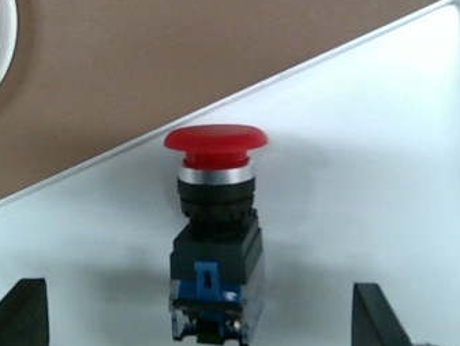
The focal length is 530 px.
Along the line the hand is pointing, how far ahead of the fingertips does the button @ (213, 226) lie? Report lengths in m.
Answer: 0.043
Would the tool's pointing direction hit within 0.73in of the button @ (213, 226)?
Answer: Yes.
